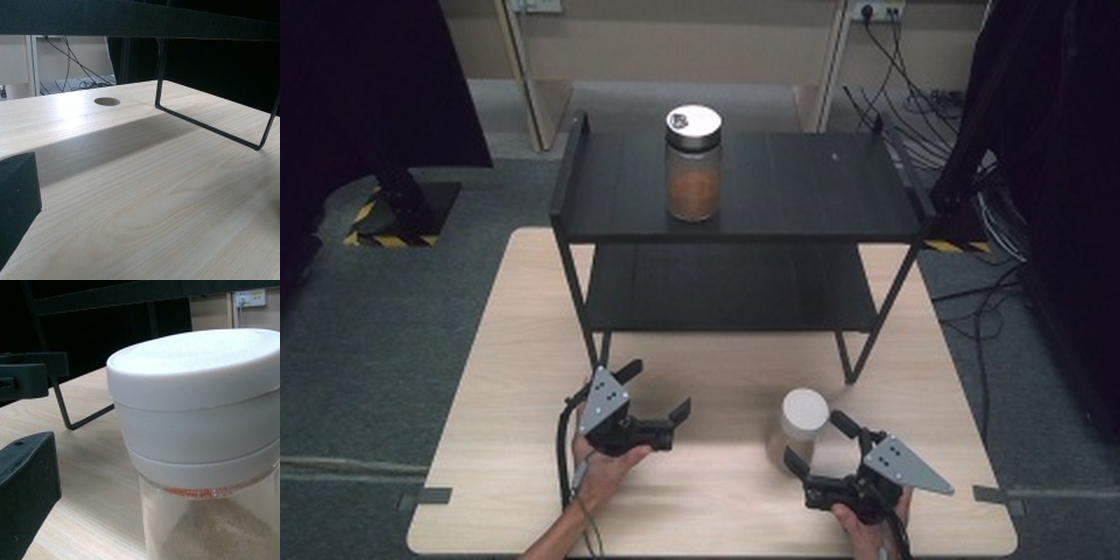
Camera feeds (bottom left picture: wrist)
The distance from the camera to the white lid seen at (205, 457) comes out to 0.08 m.
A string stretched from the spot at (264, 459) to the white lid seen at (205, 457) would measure 0.02 m.
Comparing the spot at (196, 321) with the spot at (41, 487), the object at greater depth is the spot at (196, 321).
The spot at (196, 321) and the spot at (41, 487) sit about 1.94 m from each other.
